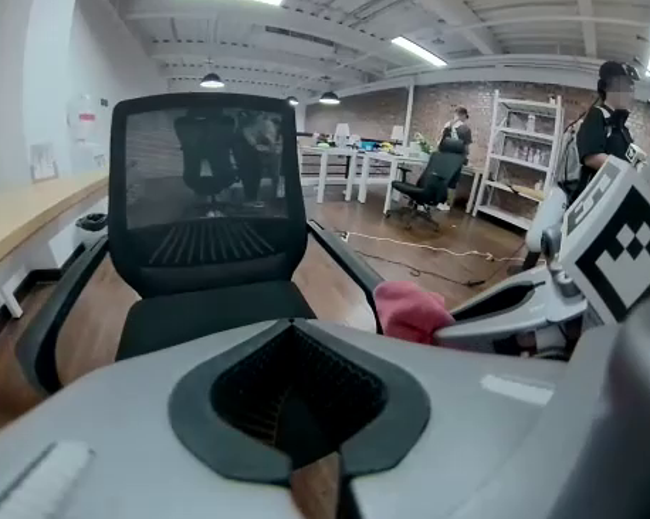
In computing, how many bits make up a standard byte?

Eight bits

Assess if the cloth @ (406, 309) is at a larger distance from the camera than the seat @ (185, 319).

No.

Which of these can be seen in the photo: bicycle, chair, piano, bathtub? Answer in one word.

Chair

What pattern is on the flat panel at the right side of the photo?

Black and white square marker

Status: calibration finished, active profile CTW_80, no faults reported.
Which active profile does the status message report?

CTW_80

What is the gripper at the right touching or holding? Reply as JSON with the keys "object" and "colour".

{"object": "cloth", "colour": "pink"}

